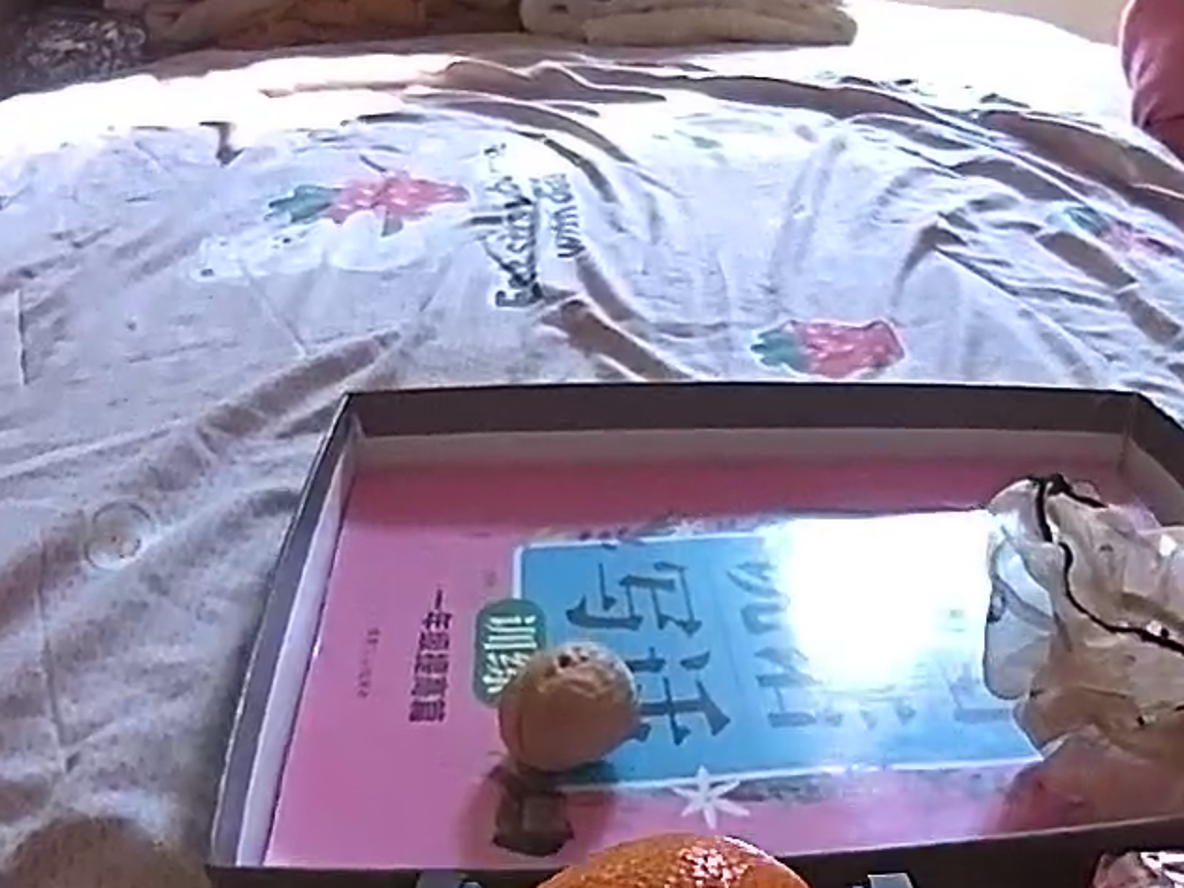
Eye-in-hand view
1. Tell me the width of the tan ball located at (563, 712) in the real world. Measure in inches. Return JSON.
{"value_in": 1.3}
